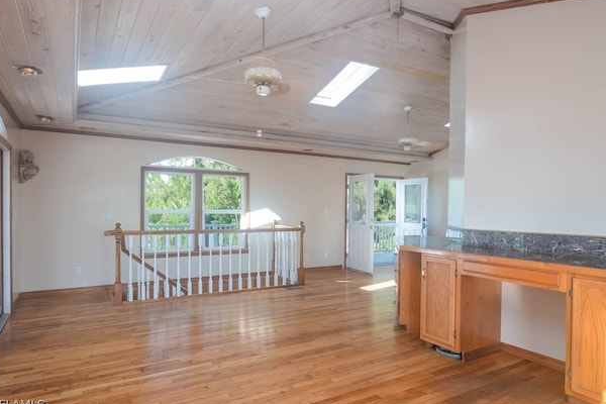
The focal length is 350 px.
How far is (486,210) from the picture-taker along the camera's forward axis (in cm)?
320

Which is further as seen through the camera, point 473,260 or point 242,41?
point 242,41

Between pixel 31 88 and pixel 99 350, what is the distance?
247cm

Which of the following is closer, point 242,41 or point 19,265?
point 242,41

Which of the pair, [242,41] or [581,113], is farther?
[242,41]

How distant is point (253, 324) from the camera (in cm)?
383

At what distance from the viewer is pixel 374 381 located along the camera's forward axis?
2.58m

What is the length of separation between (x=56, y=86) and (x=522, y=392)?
14.8 feet

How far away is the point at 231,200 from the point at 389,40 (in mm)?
3887

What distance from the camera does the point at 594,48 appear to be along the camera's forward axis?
266 centimetres

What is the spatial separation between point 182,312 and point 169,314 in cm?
15

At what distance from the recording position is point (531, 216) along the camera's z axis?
2948 millimetres

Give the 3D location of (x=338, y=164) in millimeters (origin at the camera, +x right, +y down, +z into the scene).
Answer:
(770, -814, 7584)

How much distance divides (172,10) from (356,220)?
561 centimetres

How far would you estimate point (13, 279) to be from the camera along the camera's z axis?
4.39 metres

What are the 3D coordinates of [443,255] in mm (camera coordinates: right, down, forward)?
(1183, 446, 2971)

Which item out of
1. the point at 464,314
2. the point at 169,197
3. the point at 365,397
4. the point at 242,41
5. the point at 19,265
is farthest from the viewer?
the point at 169,197

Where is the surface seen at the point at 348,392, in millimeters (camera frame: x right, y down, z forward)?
(315, 1309, 2422)

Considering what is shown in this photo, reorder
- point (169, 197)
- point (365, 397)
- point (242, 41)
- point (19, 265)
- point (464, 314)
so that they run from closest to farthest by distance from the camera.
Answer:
point (365, 397), point (464, 314), point (242, 41), point (19, 265), point (169, 197)

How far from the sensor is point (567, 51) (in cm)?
277

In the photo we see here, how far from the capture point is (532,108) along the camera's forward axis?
2931 mm

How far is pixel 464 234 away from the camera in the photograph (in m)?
3.34

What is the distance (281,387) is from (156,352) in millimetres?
1256
